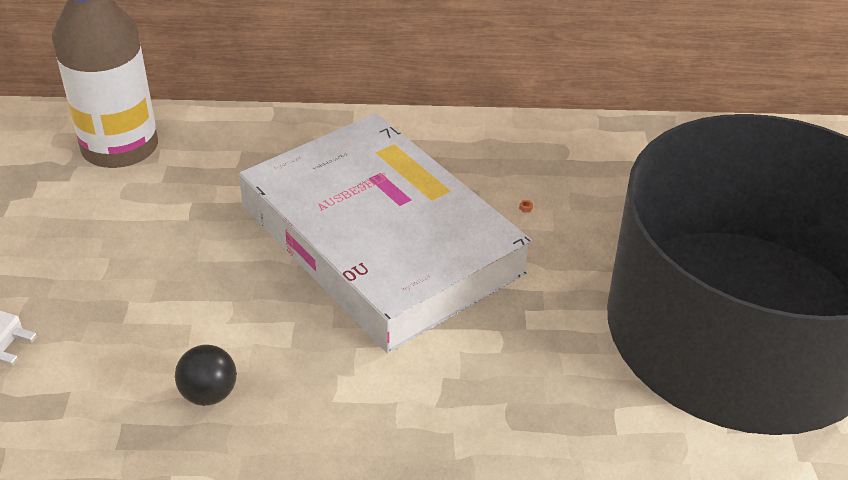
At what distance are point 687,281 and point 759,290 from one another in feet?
0.57

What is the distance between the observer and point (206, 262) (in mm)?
789

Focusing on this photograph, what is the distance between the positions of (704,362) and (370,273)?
9.23 inches

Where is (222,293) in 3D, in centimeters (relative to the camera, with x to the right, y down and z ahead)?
(-14.8, 3.9, 76.6)

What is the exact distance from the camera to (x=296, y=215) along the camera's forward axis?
77.9cm

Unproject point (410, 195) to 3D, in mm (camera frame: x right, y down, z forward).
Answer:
(-10, -34, 799)

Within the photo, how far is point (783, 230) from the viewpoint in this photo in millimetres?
804

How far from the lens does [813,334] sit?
0.61m

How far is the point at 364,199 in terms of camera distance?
2.606 ft

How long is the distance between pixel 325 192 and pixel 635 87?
0.61 meters

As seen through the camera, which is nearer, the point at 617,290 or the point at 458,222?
the point at 617,290

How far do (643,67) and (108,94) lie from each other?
0.68 meters

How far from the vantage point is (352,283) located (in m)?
0.73

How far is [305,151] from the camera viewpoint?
83.5cm

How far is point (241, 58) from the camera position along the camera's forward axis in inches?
49.42

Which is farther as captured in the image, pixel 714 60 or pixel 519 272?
pixel 714 60

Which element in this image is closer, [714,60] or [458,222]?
[458,222]

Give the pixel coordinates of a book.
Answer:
[384, 229]
